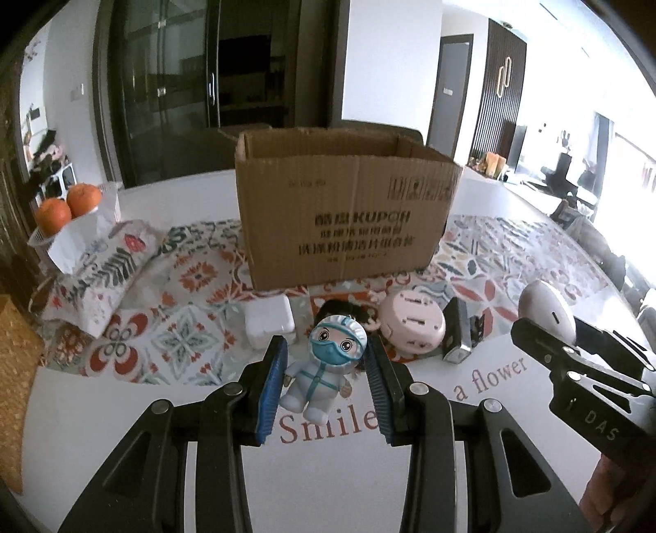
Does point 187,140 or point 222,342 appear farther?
point 187,140

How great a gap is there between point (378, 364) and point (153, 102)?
1800 millimetres

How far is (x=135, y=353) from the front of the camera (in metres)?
0.204

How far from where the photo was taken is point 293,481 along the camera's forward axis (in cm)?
14.1

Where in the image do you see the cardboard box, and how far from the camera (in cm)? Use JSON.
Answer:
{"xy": [349, 213], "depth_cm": 23.3}

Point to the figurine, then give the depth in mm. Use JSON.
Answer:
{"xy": [324, 365], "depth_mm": 102}

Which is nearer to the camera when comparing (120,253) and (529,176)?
(120,253)

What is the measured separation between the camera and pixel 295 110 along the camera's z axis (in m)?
1.362

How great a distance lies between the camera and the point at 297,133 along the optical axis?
29.2 centimetres

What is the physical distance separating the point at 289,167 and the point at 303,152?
14.8 centimetres

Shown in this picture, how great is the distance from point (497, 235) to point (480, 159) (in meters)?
2.599

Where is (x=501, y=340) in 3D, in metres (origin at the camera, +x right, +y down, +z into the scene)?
(0.211, 0.074, 0.242)

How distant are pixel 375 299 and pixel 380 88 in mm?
1450

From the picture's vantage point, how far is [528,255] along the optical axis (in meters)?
0.390

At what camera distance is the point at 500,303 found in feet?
0.942

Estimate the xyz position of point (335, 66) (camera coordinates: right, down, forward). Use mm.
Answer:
(54, -1172, 1026)

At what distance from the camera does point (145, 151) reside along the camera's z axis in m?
1.196

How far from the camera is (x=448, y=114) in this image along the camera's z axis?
2641 millimetres

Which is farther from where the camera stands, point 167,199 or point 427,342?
point 167,199
